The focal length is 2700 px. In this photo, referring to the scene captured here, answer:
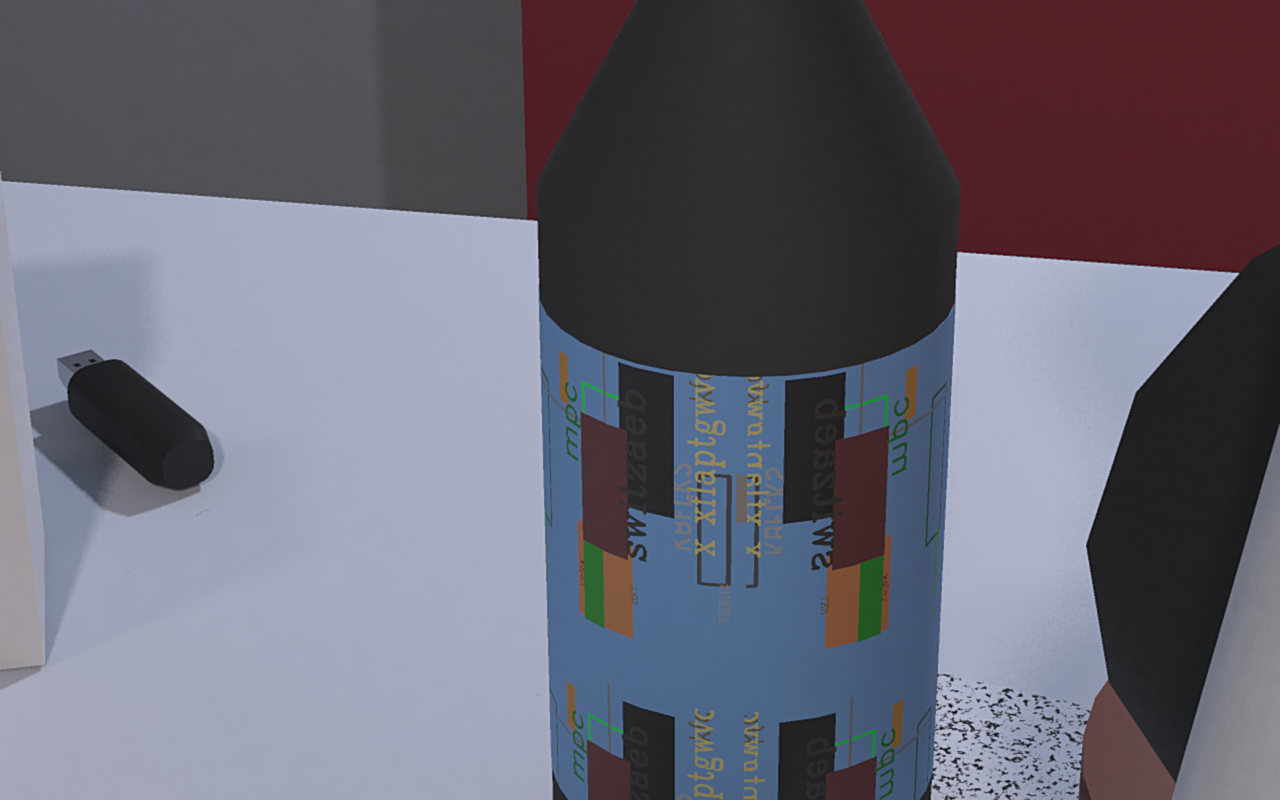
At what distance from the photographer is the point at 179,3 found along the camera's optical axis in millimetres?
2503

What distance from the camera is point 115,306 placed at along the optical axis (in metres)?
0.619

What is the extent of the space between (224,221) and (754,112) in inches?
12.91

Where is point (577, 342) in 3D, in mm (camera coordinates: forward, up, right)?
(375, 8, -9)

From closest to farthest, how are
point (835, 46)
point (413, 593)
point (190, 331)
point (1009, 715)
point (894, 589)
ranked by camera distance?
point (835, 46)
point (894, 589)
point (1009, 715)
point (413, 593)
point (190, 331)

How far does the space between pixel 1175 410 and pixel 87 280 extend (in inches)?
18.26

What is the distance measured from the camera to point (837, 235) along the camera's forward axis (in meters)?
0.359

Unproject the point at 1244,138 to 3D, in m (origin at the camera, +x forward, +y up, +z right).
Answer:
(2.011, 0.195, 0.451)

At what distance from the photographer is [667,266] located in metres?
0.359

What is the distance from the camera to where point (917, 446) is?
38.2cm

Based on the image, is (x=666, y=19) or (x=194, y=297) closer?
(x=666, y=19)

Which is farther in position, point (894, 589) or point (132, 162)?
point (132, 162)

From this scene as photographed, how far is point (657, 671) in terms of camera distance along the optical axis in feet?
1.275

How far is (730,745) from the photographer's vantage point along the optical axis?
391 millimetres

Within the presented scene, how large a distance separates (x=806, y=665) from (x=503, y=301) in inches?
9.76

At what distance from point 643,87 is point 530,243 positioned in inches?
11.32

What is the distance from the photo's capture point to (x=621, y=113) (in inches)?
14.41

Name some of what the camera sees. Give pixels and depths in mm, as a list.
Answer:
- plug [136, 420]: 539 mm
